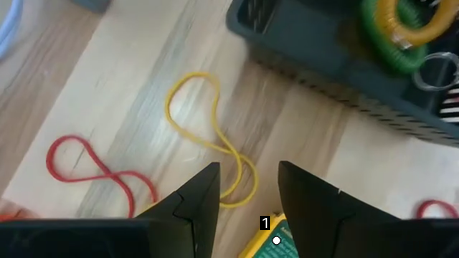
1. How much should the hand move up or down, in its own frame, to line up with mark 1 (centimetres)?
down: 5.0
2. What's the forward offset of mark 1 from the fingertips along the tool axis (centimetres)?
0.8
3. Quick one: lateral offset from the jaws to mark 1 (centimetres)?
right: 1.6
